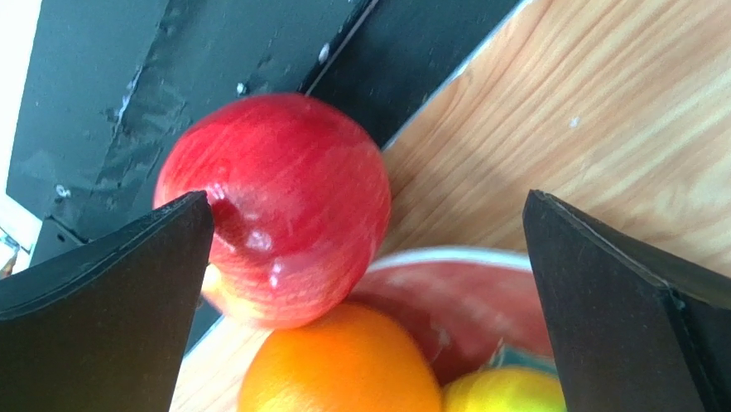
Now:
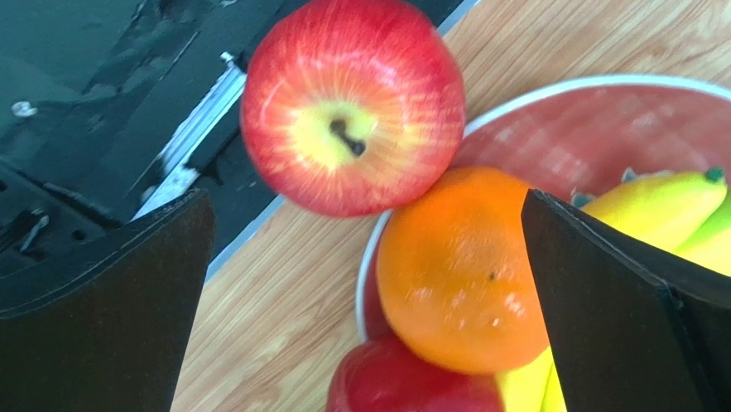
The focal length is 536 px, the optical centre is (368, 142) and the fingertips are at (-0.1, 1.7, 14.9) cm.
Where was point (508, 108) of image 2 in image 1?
[397, 259]
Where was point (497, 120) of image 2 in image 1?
[387, 267]
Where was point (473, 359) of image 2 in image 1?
out of view
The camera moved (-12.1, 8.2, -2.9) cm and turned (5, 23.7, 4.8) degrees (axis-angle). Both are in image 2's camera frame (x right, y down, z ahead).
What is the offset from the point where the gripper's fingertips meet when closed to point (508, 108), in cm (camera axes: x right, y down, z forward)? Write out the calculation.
Match in image 1: (397, 259)
Lens distortion: small
Without the rotation = (397, 259) rotated by (-5, -23.7, -4.8) degrees = (178, 326)
Parallax in x = 178 − 508 = -330 px
Pixels from centre = 178 − 368 = -190 px
Depth = (focal length × move right − pixels from centre × move ahead) / parallax = (536 × (-12.1) − (-190) × (-2.9)) / (-330) = (-6485.6 − 551) / (-330) = -7036.6 / (-330) = 21.3 cm
Right of the camera = (x − centre x) × depth / focal length = (508 − 368) × 21.3 / 536 = 5.6 cm
Down from the camera = (y − centre y) × depth / focal length = (108 − 142) × 21.3 / 536 = -1.4 cm
From the fingertips = (right, down, depth) − fingertips = (5.6, -1.4, 21.3) − (-0.1, 1.7, 14.9) = (5.7, -3.1, 6.4) cm
Is that point where the fingertips would close? no
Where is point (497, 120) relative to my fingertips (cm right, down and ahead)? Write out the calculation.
Match in image 1: (387, 267)
Lens distortion: small
Without the rotation = (387, 267) rotated by (-5, -23.7, -4.8) degrees = (167, 337)
Parallax in x = 167 − 497 = -330 px
Pixels from centre = 167 − 368 = -201 px
Depth = (focal length × move right − pixels from centre × move ahead) / parallax = (536 × (-12.1) − (-201) × (-2.9)) / (-330) = (-6485.6 − 582.9) / (-330) = -7068.5 / (-330) = 21.4 cm
Right of the camera = (x − centre x) × depth / focal length = (497 − 368) × 21.4 / 536 = 5.2 cm
Down from the camera = (y − centre y) × depth / focal length = (120 − 142) × 21.4 / 536 = -0.9 cm
From the fingertips = (right, down, depth) − fingertips = (5.2, -0.9, 21.4) − (-0.1, 1.7, 14.9) = (5.3, -2.6, 6.5) cm
Is that point where the fingertips would close? no
